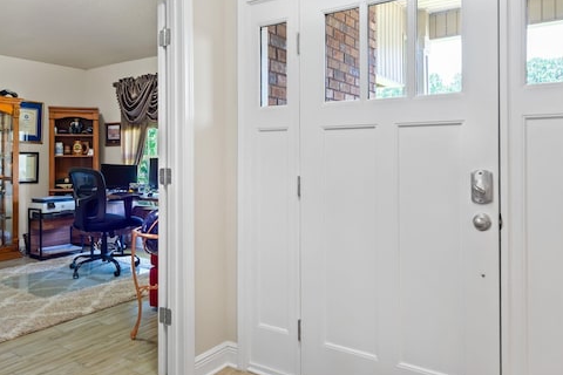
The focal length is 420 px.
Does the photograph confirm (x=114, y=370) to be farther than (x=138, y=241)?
No

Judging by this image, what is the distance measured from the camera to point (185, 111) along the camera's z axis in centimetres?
213

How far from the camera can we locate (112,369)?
2.43 meters

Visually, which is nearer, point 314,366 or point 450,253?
point 450,253

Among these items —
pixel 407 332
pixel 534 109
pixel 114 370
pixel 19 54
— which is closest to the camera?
pixel 534 109

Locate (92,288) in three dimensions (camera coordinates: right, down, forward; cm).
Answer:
(-176, 94, 390)

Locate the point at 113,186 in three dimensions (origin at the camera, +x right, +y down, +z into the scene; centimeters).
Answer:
(-220, -1, 542)

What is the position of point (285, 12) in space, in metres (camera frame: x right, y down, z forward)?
(0.02, -0.92, 2.16)

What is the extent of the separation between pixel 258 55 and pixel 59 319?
247 centimetres

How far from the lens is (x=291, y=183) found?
7.25 feet

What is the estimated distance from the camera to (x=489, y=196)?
5.71 ft

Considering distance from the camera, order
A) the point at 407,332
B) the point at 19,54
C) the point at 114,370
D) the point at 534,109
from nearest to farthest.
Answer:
the point at 534,109, the point at 407,332, the point at 114,370, the point at 19,54

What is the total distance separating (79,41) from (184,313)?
3908 mm

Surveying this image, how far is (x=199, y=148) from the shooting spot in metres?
2.24

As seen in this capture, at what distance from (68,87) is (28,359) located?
4.48 metres

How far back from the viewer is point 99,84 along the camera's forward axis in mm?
6024

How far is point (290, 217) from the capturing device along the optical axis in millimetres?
2219

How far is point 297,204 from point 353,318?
61 cm

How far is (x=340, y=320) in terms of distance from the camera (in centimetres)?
211

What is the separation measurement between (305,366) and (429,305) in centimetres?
74

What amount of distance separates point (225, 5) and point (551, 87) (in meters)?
1.66

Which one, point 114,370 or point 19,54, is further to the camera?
point 19,54

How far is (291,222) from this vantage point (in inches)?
87.2
